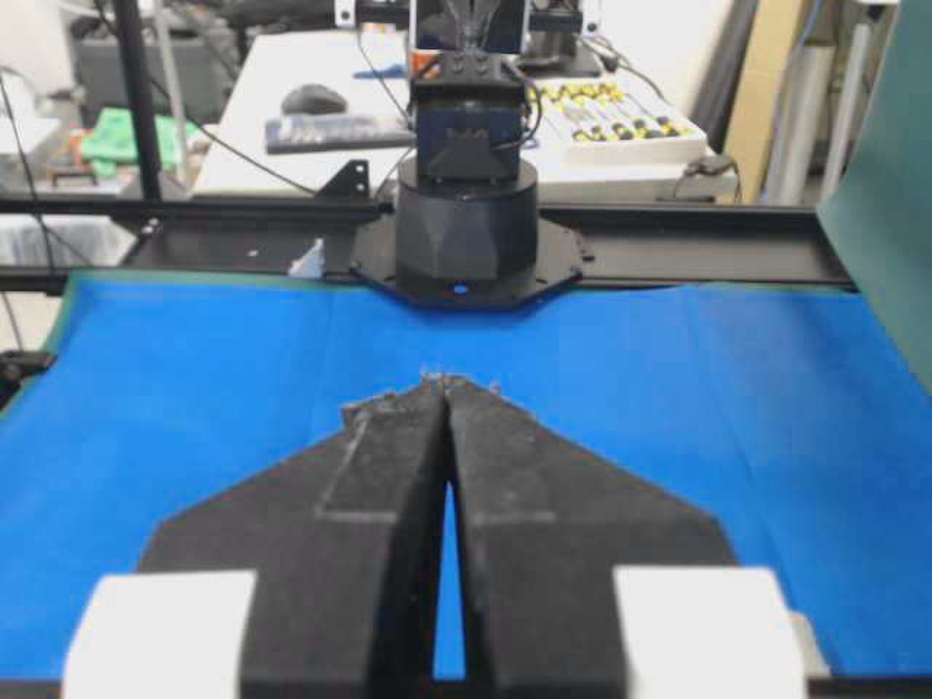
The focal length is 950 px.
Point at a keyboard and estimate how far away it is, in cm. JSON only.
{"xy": [338, 134], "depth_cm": 118.7}
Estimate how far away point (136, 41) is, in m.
0.941
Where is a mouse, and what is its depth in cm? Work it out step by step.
Pixel: (315, 98)
Opposite edges: (282, 100), (343, 98)
Size in the image = sqrt((343 - 282)^2 + (100 - 98)^2) = 61 px
Actual size ≈ 8.3 cm
Depth = focal length * actual size / size in the image = 950 * 8.3 / 61 = 129.3 cm
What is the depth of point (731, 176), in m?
1.200
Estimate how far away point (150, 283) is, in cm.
81.1
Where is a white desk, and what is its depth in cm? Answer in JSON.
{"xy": [278, 162], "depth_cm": 113.0}
